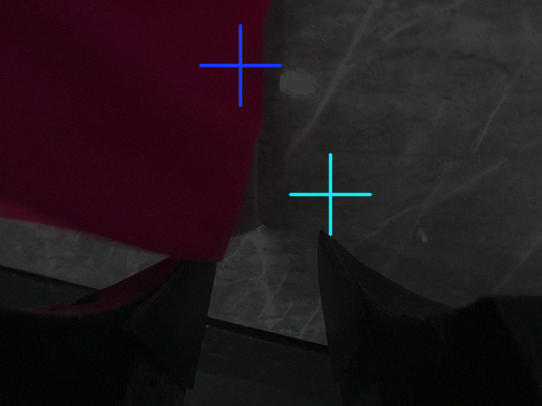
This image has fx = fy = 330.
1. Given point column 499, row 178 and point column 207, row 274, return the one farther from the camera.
point column 499, row 178
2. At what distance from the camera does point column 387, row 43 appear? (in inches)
6.4 in
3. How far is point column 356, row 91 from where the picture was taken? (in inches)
6.7 in
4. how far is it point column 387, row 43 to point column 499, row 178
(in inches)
3.4 in
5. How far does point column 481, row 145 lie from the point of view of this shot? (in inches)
6.3 in
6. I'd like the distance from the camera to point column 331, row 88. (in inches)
6.8 in
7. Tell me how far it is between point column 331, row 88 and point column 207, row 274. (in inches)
4.4 in
